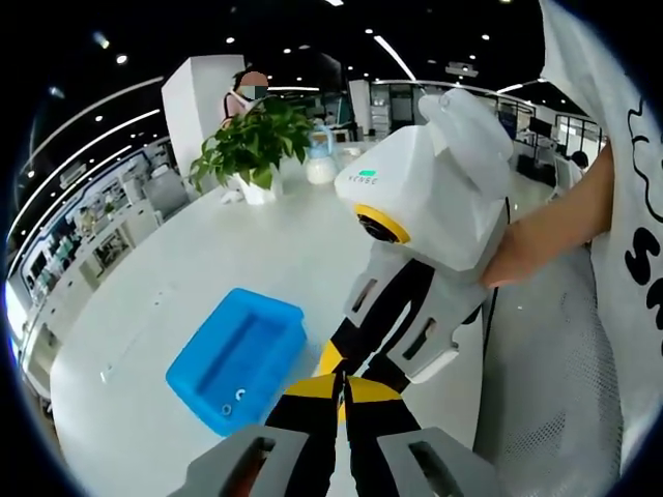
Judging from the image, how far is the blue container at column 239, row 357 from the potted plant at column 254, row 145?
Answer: Estimated: 47.5 cm.
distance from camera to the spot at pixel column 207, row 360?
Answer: Roughly 23.6 cm from the viewpoint.
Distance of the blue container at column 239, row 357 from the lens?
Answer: Around 25.6 cm.
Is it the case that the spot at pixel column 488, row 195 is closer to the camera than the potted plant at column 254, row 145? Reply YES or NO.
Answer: YES
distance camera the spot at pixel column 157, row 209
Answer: Maybe 161.8 cm.
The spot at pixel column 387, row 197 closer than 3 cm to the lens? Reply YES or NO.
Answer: NO
